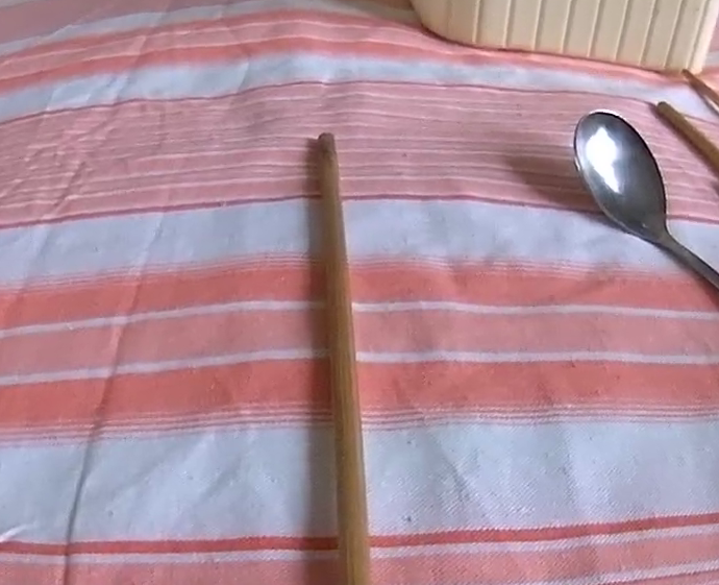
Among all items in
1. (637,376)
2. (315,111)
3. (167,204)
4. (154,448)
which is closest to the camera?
(154,448)

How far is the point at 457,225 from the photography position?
190 millimetres

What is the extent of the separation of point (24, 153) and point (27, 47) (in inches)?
5.03

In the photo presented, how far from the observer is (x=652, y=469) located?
13.2 centimetres

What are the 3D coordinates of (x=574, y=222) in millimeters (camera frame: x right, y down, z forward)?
(68, -24, 196)

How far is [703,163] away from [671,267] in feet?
0.27

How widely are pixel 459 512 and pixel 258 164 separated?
13.3 centimetres

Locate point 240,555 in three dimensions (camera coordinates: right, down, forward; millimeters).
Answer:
(-22, 49, 113)

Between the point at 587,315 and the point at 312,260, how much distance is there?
7.5 centimetres

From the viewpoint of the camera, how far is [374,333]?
0.16 m

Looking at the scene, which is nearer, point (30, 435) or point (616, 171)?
point (30, 435)

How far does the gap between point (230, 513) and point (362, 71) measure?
0.20m

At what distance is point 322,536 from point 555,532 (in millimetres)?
48

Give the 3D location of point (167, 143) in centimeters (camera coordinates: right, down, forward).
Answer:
(-6.7, -5.6, 22.0)

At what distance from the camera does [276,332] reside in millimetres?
155

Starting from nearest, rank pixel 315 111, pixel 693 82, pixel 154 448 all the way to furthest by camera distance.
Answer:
pixel 154 448
pixel 315 111
pixel 693 82

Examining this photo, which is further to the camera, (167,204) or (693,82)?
(693,82)

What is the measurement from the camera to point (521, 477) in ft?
0.42

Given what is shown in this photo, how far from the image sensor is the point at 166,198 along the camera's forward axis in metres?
0.20

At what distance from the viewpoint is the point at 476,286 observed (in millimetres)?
171

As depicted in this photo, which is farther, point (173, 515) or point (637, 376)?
point (637, 376)

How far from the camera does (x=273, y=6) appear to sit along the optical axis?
1.046 feet

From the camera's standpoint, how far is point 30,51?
0.30 metres
